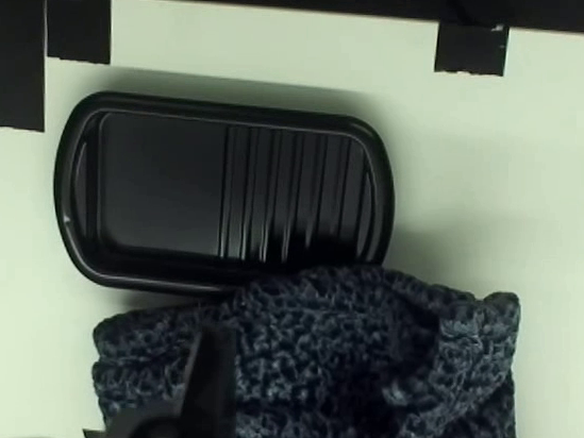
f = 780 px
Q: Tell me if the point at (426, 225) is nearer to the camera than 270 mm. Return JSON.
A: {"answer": false}
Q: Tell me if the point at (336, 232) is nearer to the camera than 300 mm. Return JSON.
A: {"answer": false}
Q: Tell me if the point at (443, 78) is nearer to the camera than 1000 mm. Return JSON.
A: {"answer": true}
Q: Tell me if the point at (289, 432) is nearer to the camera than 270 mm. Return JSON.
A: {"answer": false}
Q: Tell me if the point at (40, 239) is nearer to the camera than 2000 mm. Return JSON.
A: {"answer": true}
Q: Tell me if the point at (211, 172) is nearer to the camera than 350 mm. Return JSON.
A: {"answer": false}
